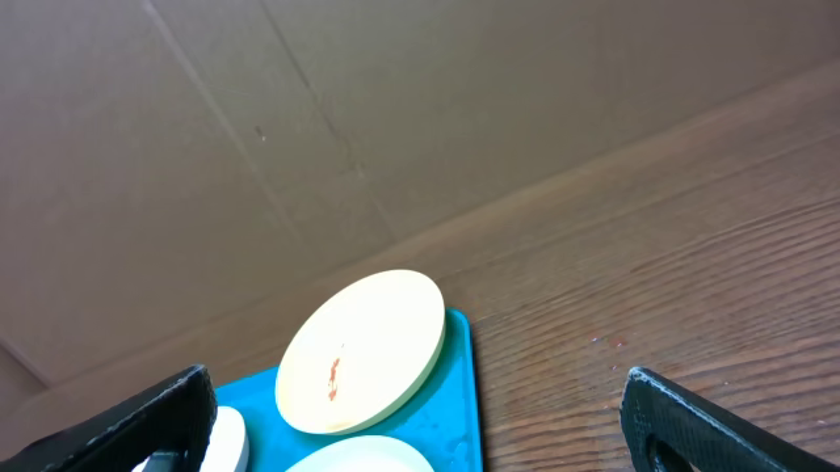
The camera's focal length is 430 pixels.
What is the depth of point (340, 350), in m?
0.45
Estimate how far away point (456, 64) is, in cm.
54.7
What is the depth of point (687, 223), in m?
0.39
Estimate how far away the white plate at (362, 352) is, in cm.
39.2
